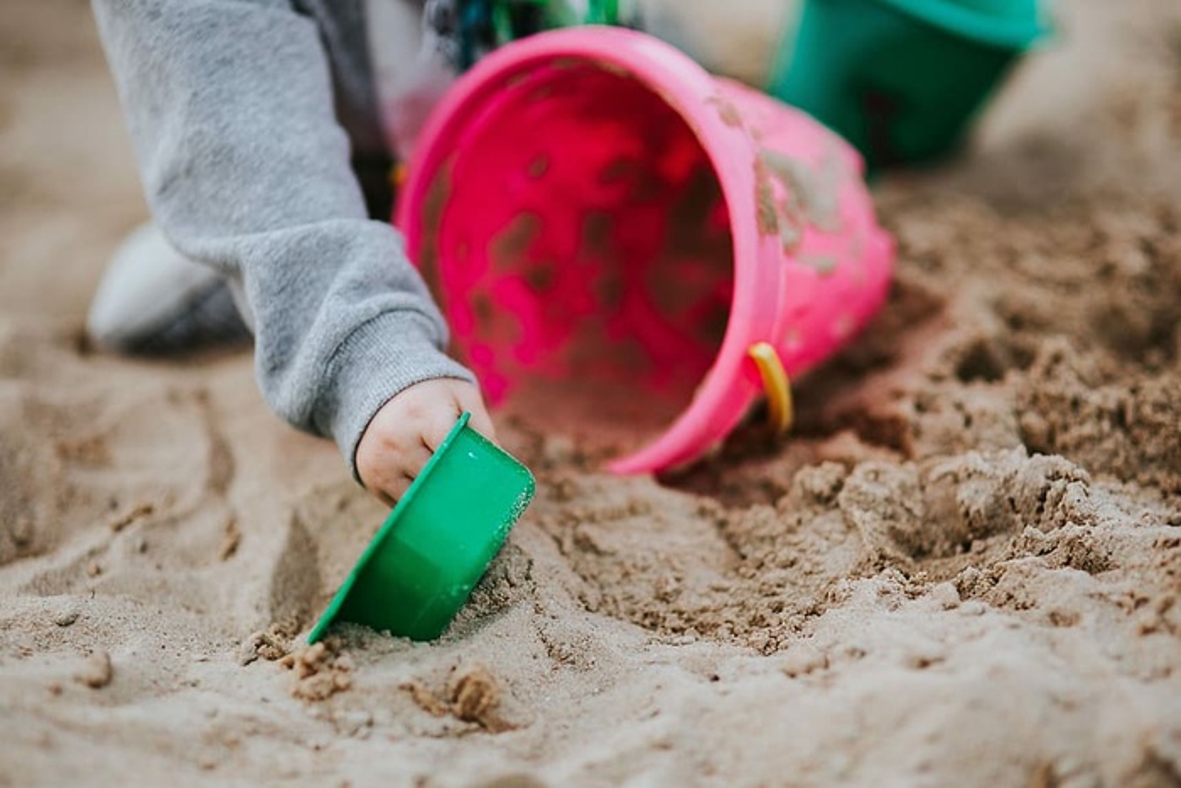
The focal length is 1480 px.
> From this photo, how wide is the bucket rim near x=733, y=184? Use a full sentence.
The estimated width of the bucket rim near x=733, y=184 is 15.9 cm.
> camera to the bucket rim near x=733, y=184 distance pls
Use a full sentence.
The distance from the camera to the bucket rim near x=733, y=184 is 54.4 cm.
